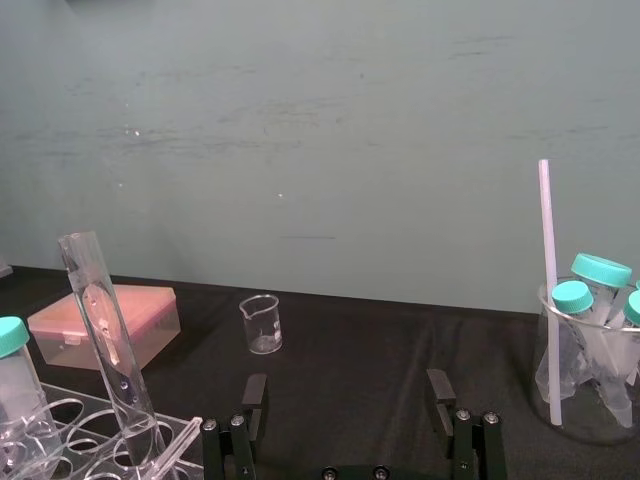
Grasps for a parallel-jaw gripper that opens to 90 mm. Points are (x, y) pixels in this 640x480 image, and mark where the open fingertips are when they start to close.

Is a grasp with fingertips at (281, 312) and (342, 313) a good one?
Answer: No

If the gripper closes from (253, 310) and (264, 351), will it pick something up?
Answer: Yes

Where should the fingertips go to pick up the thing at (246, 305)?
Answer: [[234, 333], [291, 323]]

